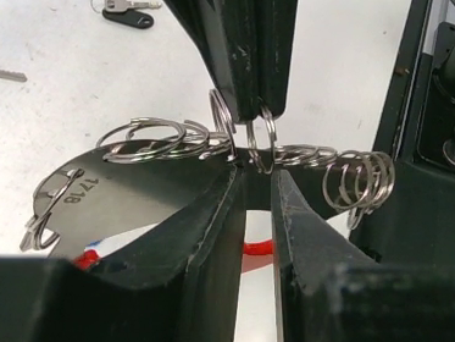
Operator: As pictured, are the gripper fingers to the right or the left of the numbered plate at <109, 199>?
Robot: Right.
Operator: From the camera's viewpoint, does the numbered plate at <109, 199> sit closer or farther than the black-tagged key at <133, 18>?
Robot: Closer.
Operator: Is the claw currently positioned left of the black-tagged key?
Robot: No.
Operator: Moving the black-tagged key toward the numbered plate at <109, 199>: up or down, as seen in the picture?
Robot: Down.
